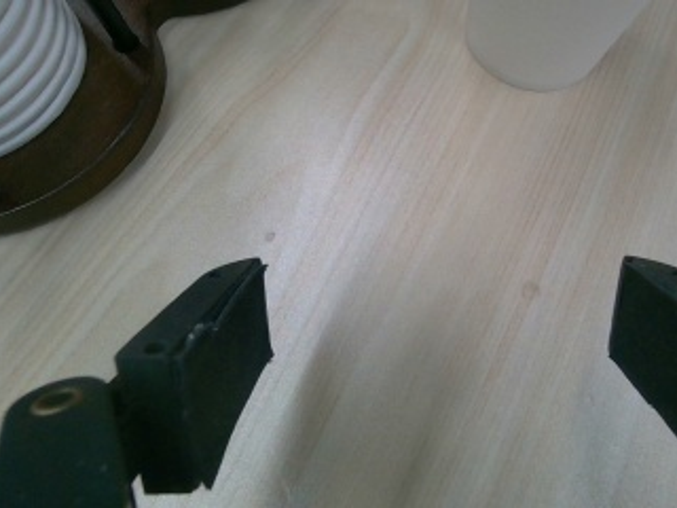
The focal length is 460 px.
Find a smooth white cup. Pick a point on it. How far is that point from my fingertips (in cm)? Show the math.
Where the fingertips would meet: at (435, 284), depth ≈ 11.4 cm
Smooth white cup: at (540, 41), depth ≈ 15.0 cm
Forward = object depth − fingertip depth = 15.0 − 11.4 = 3.6 cm
Right of the fingertips ≈ 3.8 cm
Down from the fingertips ≈ -7.7 cm
Distance = √(forward² + right² + down²) = √(3.6² + 3.8² + (-7.7)²) = 9.3 cm
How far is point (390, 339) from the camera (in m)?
0.139
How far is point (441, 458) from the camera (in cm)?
12.9
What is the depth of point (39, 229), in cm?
14.3
